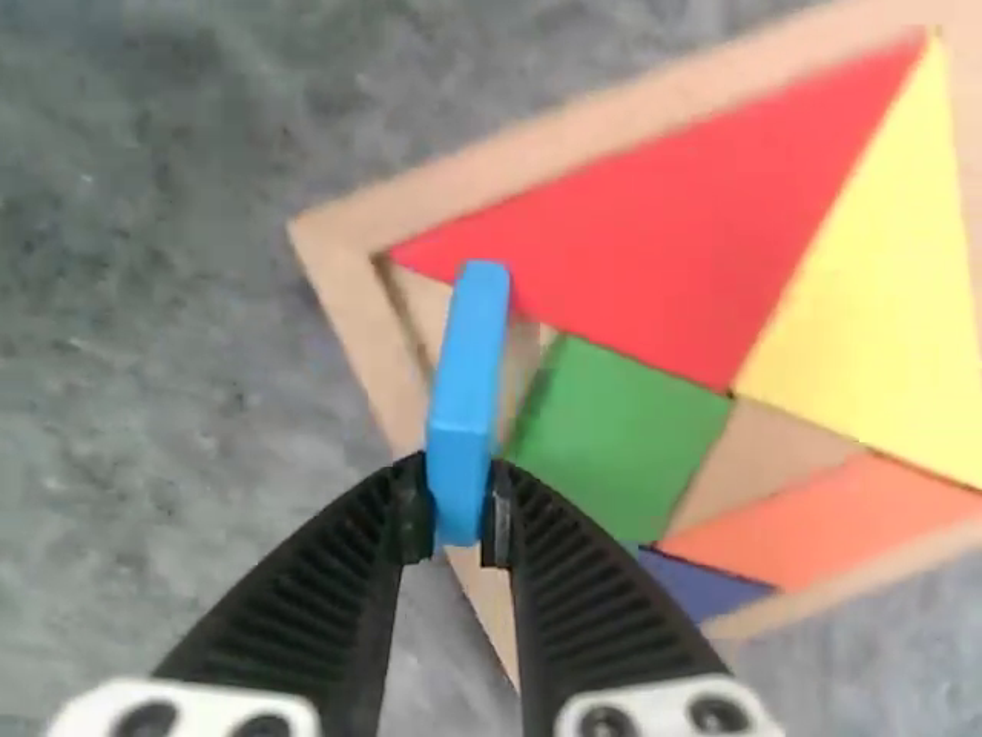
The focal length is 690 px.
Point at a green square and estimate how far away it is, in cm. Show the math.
Location: (614, 438)
Opposite edges: (525, 404), (691, 476)
Size in the image = √((691 - 525)² + (476 - 404)²) = 181 px
Real size ≈ 3.7 cm
Distance from the camera = focal length · real size / size in the image = 690 · 3.7 / 181 = 14.1 cm
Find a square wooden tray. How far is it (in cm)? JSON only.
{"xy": [462, 171], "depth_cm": 11.8}
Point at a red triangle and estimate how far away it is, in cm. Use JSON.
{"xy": [660, 261], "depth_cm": 12.6}
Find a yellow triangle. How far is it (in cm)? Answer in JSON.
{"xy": [875, 294], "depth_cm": 13.3}
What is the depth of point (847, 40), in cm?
12.0
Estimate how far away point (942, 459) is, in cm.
14.6
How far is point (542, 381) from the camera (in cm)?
13.1
